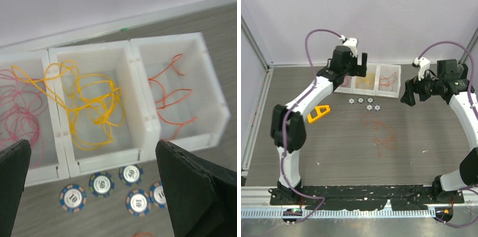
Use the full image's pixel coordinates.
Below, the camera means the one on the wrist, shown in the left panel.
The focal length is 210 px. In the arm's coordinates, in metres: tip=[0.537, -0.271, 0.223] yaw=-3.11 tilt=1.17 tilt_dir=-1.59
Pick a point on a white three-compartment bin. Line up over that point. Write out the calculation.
White three-compartment bin: at (56, 128)
Where the gripper would land: (85, 165)
Gap right in the image: about -0.040 m
Gap up in the image: about 0.043 m
Image right, in the arm's axes = (cos(yaw), sin(yaw)) = (cos(-3.11), sin(-3.11)) = (-1.000, -0.032)
Image up, in the arm's axes = (-sin(yaw), cos(yaw)) = (0.032, -1.000)
Move = gap right * image right + gap up * image up = -0.040 * (-1.000, -0.032) + 0.043 * (0.032, -1.000) = (0.041, -0.042) m
Goal = tip + move = (0.537, -0.271) + (0.041, -0.042) = (0.578, -0.313) m
Distance to move = sqrt(0.041^2 + (-0.042)^2) = 0.059 m
Already lined up (within 0.02 m)? 0.059 >= 0.02, so no
